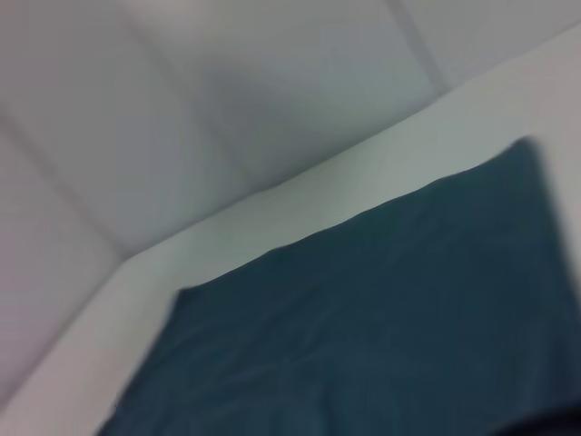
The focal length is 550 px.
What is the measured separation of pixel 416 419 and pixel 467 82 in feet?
2.08

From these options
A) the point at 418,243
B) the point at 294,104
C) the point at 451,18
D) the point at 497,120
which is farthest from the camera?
the point at 294,104

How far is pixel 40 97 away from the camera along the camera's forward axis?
1049 mm

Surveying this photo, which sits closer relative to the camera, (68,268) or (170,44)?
(170,44)

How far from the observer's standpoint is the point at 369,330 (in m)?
0.48

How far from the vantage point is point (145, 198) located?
112.9 centimetres

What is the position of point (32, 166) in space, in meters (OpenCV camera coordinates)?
(-0.529, -0.108, 1.117)

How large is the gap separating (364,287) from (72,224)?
810 millimetres

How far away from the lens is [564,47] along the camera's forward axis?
0.76m

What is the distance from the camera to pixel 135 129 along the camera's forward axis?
3.410 feet

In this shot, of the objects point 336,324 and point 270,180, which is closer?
point 336,324

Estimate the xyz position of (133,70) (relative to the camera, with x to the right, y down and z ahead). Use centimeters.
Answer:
(-28.4, -26.3, 97.4)

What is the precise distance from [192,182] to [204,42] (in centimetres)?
27.7

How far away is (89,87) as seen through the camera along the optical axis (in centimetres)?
101.3

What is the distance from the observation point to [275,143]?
98.5 cm

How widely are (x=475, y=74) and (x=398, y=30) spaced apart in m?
0.14

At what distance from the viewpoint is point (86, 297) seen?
113.1 cm

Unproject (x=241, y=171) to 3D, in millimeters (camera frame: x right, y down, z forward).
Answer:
(-103, -92, 1036)

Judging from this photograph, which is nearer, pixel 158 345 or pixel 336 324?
pixel 336 324

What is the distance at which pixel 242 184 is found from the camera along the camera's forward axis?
3.451ft

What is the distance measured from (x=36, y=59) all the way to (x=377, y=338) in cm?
85.6

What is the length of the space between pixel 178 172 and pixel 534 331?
32.21 inches

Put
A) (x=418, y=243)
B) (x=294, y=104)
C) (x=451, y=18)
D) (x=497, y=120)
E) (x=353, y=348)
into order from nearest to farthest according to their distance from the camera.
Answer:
(x=353, y=348)
(x=418, y=243)
(x=497, y=120)
(x=451, y=18)
(x=294, y=104)
